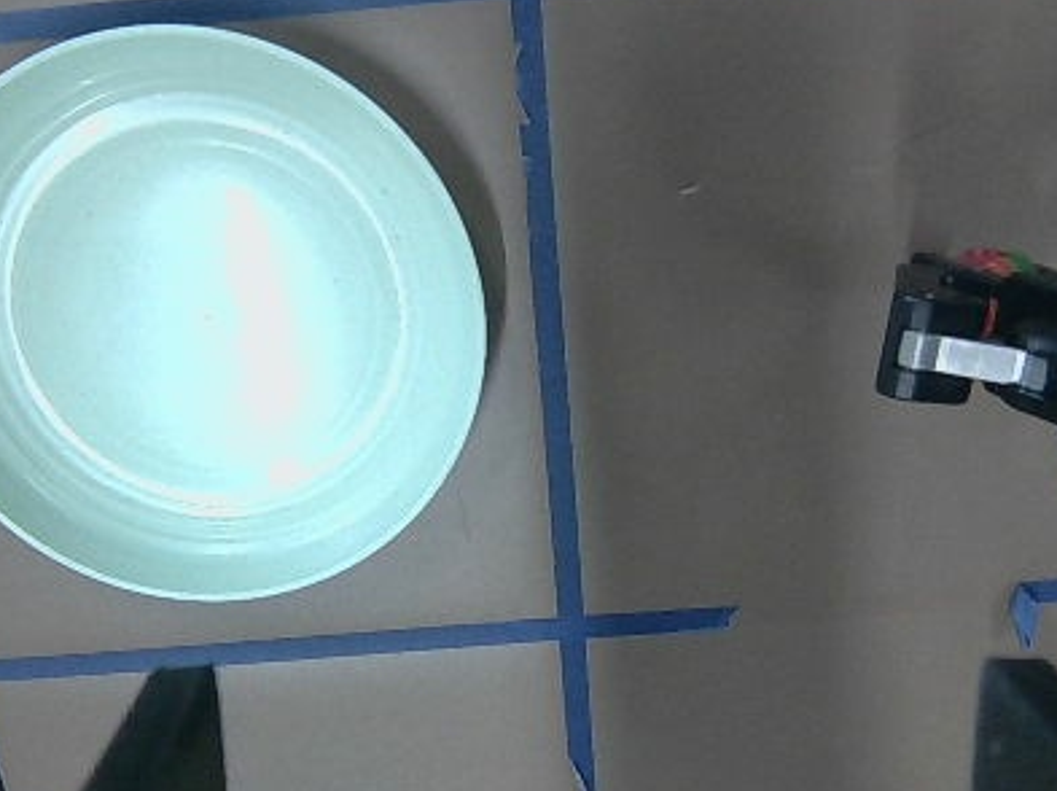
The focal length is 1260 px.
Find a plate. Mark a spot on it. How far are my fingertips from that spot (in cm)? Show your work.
Where the fingertips would meet: pixel (596, 693), depth ~ 15.9 cm
Plate: pixel (189, 299), depth ~ 43.5 cm
Forward = object depth - fingertip depth = 43.5 - 15.9 = 27.6 cm
Right of the fingertips ~ -12.1 cm
Down from the fingertips ~ -6.9 cm
Total distance = sqrt(forward**2 + right**2 + down**2) = sqrt(27.6**2 + (-12.1)**2 + (-6.9)**2) = 30.9 cm
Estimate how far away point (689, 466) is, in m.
0.46
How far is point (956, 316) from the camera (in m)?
0.30
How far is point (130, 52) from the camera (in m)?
0.40
